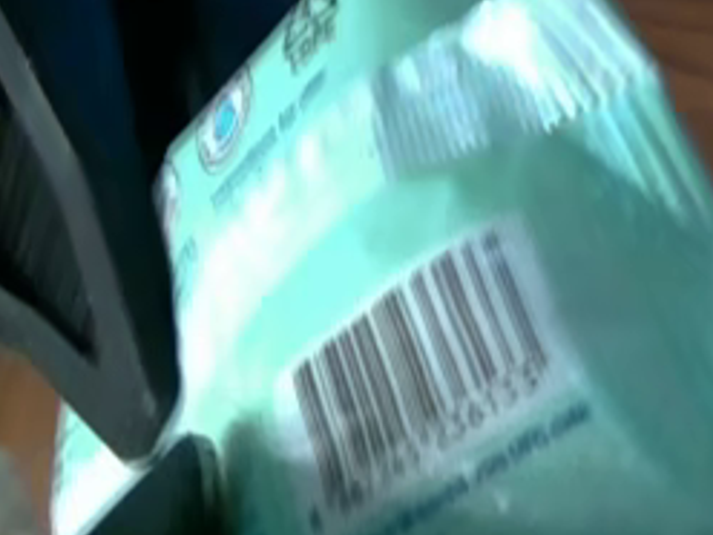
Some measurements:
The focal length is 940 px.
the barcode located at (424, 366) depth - 0.073m
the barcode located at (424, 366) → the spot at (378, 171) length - 0.018m
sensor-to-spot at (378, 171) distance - 0.080m
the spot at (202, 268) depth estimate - 0.104m
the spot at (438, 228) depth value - 0.074m
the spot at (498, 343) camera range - 0.069m
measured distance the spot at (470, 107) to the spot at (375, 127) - 0.009m
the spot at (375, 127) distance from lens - 0.082m
